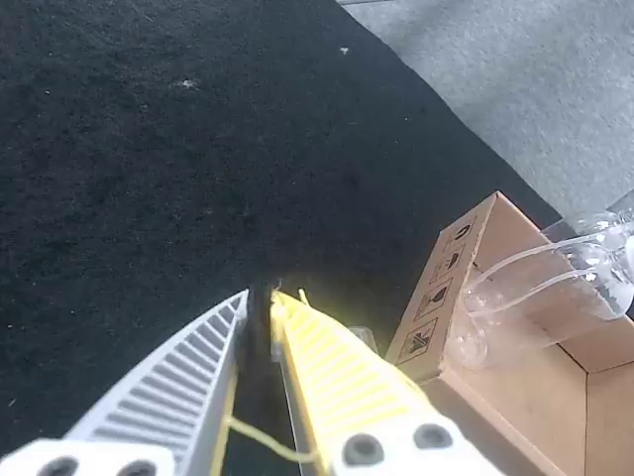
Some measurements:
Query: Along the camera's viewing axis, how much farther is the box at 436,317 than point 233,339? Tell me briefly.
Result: My estimate is 10.8 cm.
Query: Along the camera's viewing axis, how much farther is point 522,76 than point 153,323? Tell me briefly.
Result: My estimate is 25.6 cm.
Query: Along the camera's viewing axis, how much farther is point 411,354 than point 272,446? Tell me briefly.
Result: My estimate is 2.9 cm.
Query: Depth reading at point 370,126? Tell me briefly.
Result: Point 370,126 sits about 34.6 cm away.
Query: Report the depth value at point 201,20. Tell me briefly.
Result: The depth is 30.2 cm.
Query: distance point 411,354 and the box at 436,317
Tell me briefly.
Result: Looks like 2.3 cm.
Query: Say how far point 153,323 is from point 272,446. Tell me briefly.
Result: Straight line: 7.1 cm.
